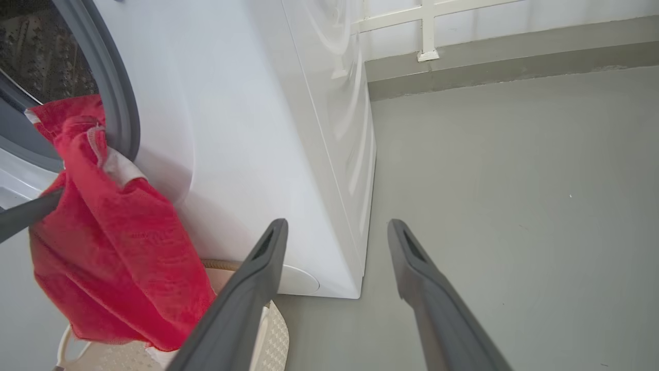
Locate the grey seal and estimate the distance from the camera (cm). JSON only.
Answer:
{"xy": [116, 93], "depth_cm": 22.0}

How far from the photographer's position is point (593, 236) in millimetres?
402

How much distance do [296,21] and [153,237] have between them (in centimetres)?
24.8

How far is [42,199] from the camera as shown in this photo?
9.23 inches

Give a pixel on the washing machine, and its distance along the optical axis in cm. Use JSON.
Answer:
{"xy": [247, 128], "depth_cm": 20.3}

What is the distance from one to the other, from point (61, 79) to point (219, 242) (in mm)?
489

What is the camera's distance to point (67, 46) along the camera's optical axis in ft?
1.56

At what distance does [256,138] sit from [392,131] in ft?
2.14

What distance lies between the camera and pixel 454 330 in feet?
0.20

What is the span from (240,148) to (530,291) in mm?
448

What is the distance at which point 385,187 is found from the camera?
24.16 inches

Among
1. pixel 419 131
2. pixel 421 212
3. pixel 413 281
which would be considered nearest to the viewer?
pixel 413 281

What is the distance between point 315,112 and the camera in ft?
0.77

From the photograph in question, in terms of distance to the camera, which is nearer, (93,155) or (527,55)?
(93,155)

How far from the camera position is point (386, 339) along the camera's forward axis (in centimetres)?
38.3

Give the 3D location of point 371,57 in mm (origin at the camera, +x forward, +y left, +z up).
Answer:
(1061, -184, 642)

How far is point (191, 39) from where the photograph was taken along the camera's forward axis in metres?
0.16

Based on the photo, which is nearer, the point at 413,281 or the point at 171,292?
the point at 413,281

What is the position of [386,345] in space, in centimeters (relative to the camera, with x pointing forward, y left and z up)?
(37.7, -8.6, -20.4)
